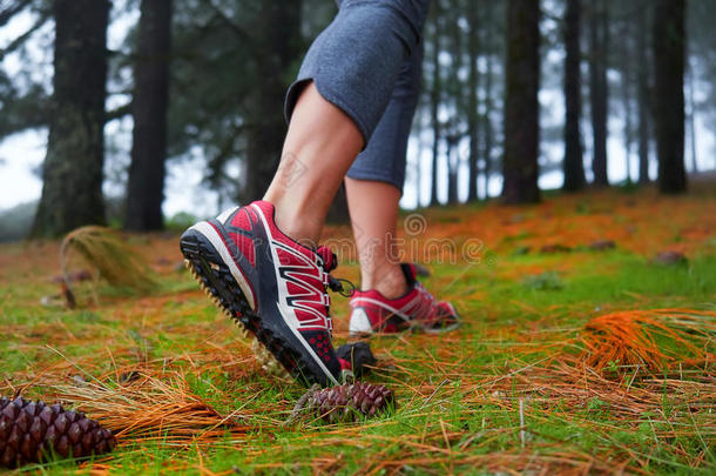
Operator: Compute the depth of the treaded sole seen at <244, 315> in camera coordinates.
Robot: Estimated at 67.8 centimetres.
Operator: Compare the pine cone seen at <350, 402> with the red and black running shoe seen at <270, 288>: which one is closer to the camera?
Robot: the pine cone
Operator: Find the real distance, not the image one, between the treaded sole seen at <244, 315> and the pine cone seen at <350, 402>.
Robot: Best guess: 17.8 centimetres.
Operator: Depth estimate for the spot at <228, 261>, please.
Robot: 66.9 centimetres.
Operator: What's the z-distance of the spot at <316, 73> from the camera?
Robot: Looks like 71.9 centimetres.
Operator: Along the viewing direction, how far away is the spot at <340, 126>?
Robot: I'd say 71.3 centimetres.
